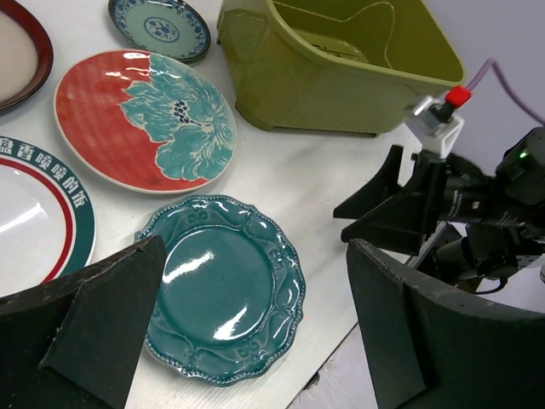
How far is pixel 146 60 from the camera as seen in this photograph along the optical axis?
0.447m

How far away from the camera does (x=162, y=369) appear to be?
31.9 cm

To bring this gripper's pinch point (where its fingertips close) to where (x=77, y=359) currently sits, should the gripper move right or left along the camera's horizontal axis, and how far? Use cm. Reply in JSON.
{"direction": "left", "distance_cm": 4.3}

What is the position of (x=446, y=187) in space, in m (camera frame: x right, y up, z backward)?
(0.184, 0.020, -0.339)

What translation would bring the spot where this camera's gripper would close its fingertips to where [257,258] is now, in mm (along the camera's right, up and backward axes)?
(-5, -45, -259)

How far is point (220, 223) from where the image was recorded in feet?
1.321

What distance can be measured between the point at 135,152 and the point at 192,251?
0.136 meters

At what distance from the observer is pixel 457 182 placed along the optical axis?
339mm

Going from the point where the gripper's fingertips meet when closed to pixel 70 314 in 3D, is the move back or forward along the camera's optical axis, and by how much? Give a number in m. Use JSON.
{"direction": "back", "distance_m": 0.068}

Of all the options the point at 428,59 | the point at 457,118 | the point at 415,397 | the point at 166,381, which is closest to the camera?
the point at 415,397

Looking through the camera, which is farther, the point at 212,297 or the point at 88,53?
the point at 88,53

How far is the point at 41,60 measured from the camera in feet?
1.274

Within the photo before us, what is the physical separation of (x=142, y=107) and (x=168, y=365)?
0.306 m

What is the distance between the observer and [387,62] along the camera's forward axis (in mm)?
677

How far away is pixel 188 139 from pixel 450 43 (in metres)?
0.479

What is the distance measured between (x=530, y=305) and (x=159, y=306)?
2.247 ft

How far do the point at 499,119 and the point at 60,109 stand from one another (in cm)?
74.4

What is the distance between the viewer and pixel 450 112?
343 millimetres

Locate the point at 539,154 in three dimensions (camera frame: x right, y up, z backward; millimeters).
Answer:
(246, 48, -297)

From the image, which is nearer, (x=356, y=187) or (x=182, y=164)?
(x=182, y=164)

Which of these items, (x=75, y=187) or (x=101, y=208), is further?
(x=101, y=208)

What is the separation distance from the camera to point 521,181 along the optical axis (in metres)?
0.312

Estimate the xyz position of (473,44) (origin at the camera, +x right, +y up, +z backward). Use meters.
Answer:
(0.393, 0.308, -0.625)

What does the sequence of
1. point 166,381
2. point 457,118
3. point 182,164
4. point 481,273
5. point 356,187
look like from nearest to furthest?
point 166,381, point 457,118, point 182,164, point 481,273, point 356,187

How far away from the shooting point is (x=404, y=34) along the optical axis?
63.7 centimetres

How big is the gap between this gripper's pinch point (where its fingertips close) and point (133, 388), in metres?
0.242

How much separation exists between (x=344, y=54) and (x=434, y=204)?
0.478 m
